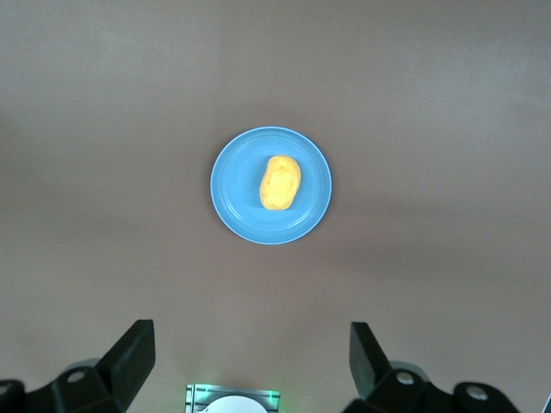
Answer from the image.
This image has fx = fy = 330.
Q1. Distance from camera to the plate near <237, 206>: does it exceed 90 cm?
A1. no

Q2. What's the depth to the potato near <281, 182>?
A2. approximately 50.9 cm

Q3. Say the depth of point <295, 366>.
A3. approximately 67.0 cm

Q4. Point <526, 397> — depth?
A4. approximately 69.3 cm

